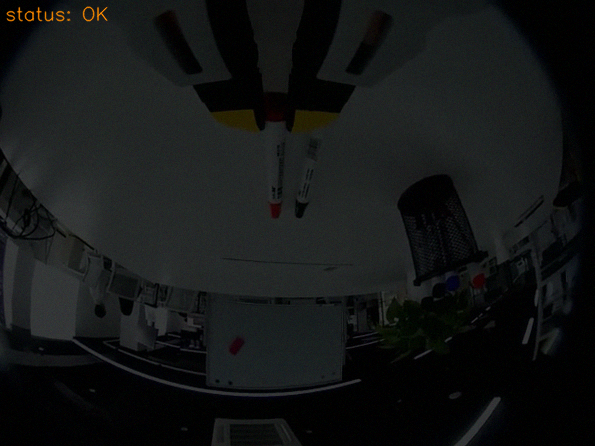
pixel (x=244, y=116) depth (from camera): 86 mm.
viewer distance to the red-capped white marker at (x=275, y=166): 147 mm.
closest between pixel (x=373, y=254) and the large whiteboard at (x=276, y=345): Pixel (x=373, y=254).
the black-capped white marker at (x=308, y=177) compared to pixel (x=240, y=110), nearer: Pixel (x=240, y=110).
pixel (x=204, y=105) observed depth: 106 mm.
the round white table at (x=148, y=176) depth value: 161 mm.
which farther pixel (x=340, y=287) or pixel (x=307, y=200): Pixel (x=340, y=287).
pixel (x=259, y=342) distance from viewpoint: 1022 mm.
